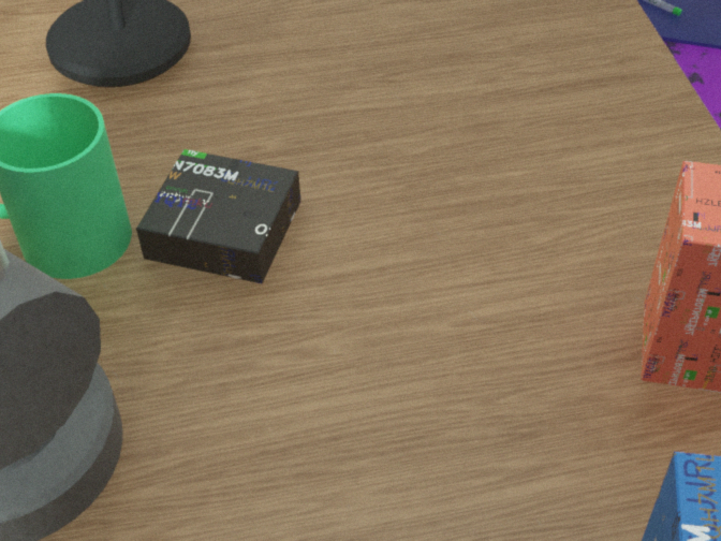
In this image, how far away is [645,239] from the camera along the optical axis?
705 mm

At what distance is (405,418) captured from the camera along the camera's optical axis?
61.6cm

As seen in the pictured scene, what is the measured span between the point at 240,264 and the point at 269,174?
0.233 ft

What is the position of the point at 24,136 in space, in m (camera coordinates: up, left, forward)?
(0.085, 0.213, 0.682)

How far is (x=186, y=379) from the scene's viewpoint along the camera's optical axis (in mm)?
638

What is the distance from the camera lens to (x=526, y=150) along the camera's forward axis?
76.7 centimetres

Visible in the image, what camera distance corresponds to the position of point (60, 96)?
0.669 meters

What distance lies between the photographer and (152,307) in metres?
0.676

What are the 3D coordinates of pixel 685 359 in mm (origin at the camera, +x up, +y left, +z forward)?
(-51, -186, 606)

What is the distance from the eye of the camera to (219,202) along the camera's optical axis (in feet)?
2.278

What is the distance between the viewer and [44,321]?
1.629ft

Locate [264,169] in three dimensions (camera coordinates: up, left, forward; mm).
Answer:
(68, 64, 715)

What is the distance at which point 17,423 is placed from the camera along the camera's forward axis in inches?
20.19

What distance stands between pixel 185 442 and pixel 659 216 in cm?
35.0

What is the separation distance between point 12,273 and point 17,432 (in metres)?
0.078

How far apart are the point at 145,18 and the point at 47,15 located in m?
0.095
